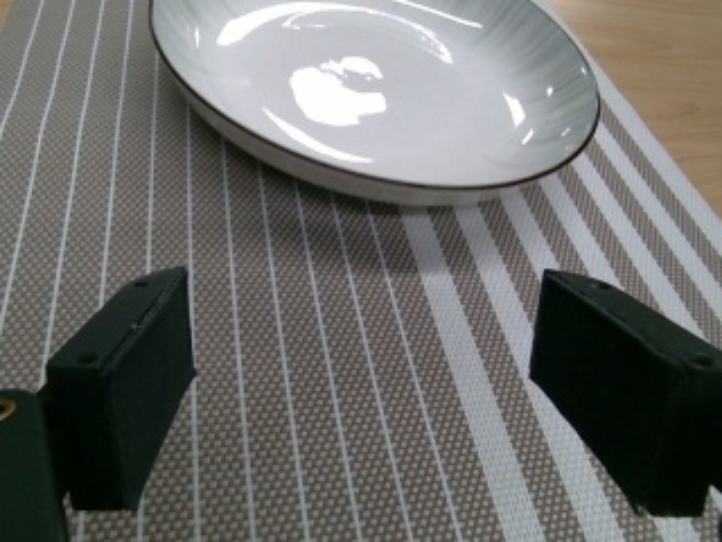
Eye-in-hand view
Question: Which is the closer of the two, the point at (165, 342) or the point at (438, 432)?
Answer: The nearer one is the point at (165, 342).

Question: Give me the depth of the point at (456, 48). Roughly is fine.
Answer: The point at (456, 48) sits about 25 cm away.

Question: Compared with the point at (50, 35), is the point at (238, 312) closer to the camera? Write 1 for yes and 0 for no.
Answer: 1

Question: Depth check: is the point at (91, 233) in front of the point at (217, 509) from the camera's point of view? Write 1 for yes and 0 for no.
Answer: 0

Question: Using depth, how far is the point at (456, 48) from the point at (91, 233)? Roughly is fine.
Answer: Estimated: 19 cm.

